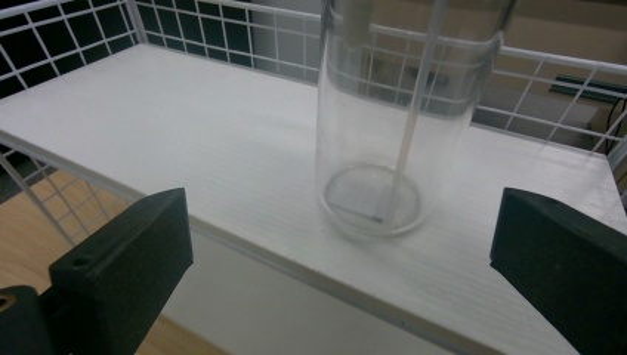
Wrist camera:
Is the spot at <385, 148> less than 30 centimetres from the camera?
Yes.

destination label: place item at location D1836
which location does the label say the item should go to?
the label says it should go to D1836.

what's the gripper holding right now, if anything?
it isn't holding anything.

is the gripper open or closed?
the gripper is open.

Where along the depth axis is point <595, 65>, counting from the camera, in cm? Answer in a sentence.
The distance between the camera and point <595, 65> comes out to 16.9 centimetres.

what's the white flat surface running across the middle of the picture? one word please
shelf

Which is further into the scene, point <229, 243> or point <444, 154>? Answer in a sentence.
Measured from the camera, the farther of point <229, 243> and point <444, 154> is point <229, 243>.

